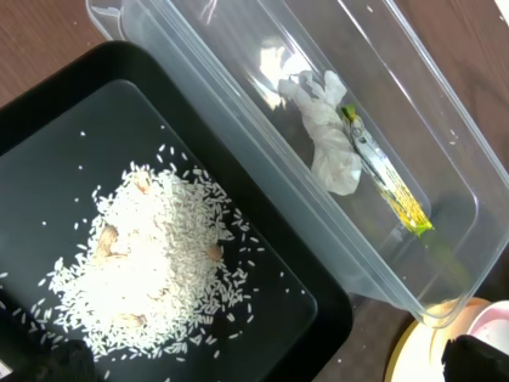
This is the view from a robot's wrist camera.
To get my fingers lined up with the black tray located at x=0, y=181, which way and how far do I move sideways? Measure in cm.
left 17.4cm

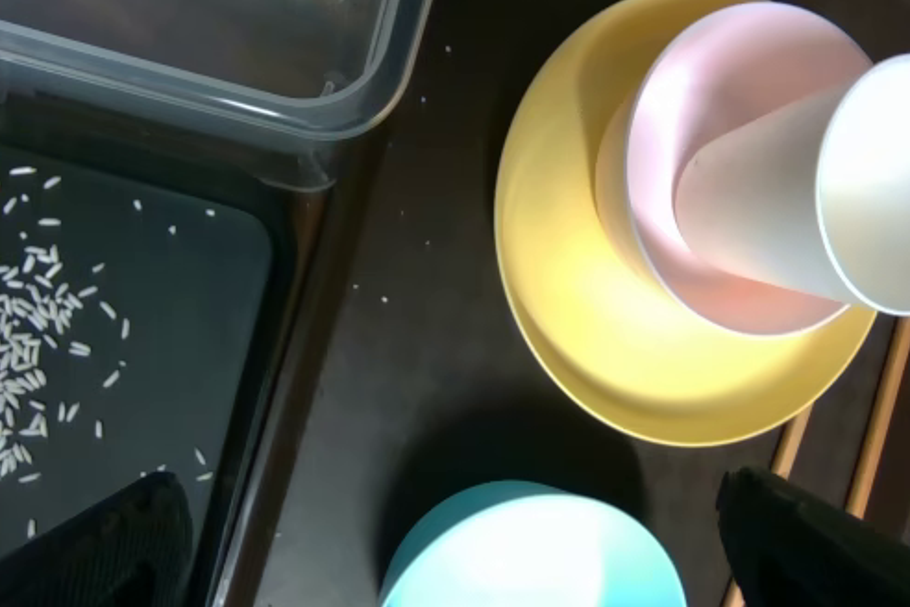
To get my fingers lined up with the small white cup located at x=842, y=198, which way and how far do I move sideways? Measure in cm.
right 13.0cm

